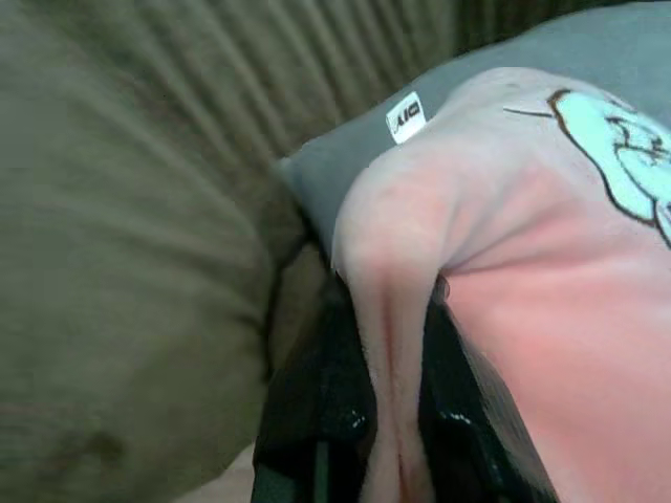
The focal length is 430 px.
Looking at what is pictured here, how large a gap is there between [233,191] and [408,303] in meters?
0.334

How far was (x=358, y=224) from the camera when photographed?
0.250 ft

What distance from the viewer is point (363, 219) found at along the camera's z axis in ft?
0.251

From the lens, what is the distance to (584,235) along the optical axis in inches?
4.54

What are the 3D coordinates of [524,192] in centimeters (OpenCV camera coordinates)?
(4.7, -1.6, 11.0)

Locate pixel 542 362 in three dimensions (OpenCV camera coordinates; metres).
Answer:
(0.047, 0.025, 0.099)

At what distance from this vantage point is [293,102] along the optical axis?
0.419m

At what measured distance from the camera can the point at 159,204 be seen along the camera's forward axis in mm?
311

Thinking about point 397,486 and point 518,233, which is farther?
point 518,233

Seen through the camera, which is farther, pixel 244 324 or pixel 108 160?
pixel 244 324

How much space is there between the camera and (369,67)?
1.543ft

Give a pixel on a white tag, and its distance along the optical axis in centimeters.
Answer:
(406,116), 31.7 centimeters

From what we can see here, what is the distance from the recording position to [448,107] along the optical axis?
16.8cm

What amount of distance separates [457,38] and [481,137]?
475 millimetres

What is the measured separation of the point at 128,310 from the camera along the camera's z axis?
250 mm

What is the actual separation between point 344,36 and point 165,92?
0.675 ft
